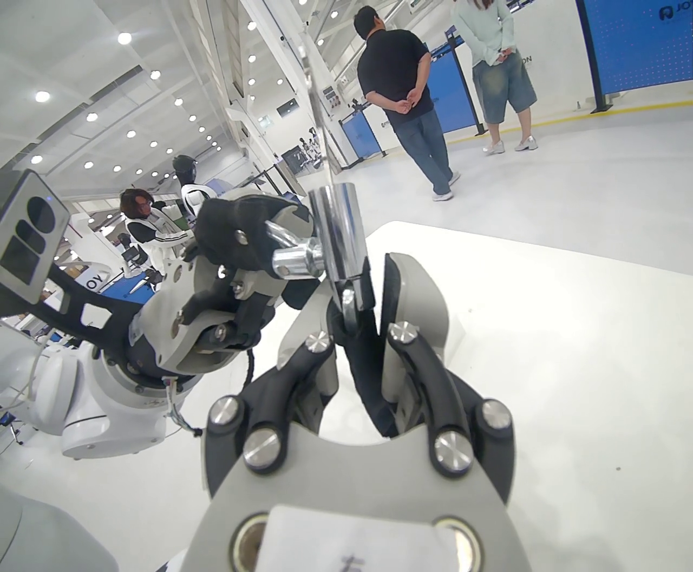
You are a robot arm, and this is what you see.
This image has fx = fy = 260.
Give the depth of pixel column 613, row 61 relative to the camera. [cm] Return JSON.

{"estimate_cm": 190}

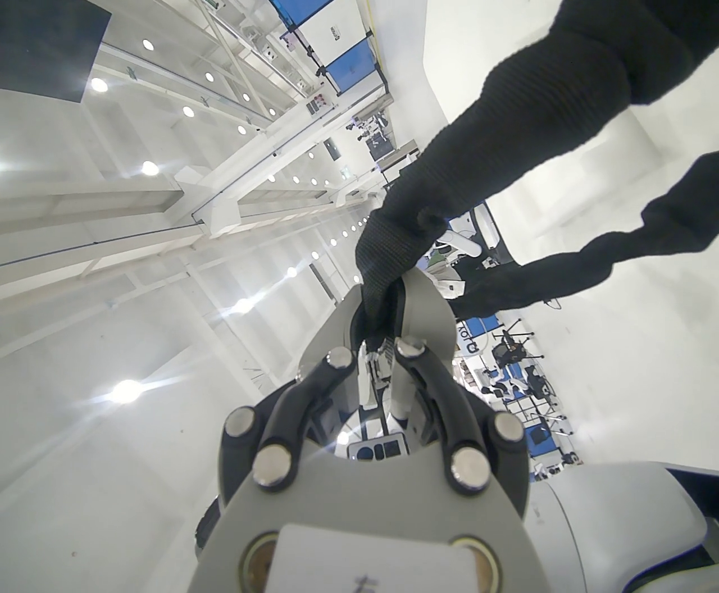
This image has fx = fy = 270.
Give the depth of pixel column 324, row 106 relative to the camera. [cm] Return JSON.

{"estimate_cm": 559}

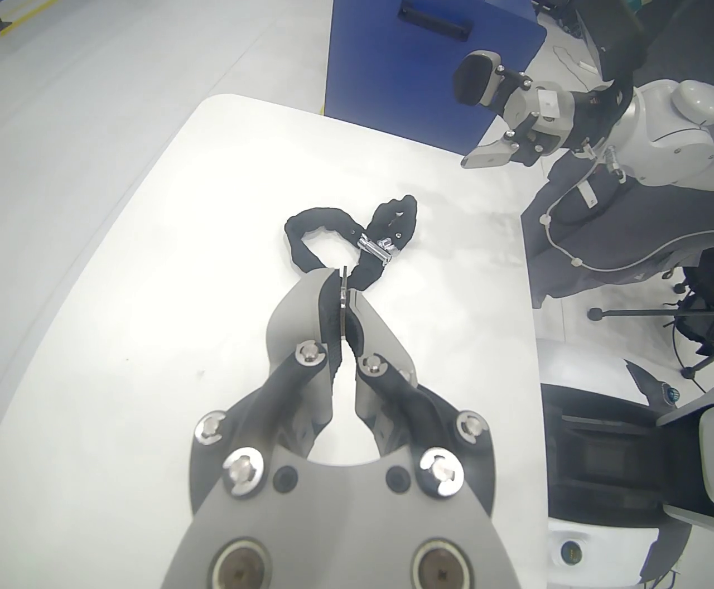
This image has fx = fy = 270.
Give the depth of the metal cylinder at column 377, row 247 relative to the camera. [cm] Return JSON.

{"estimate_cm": 36}

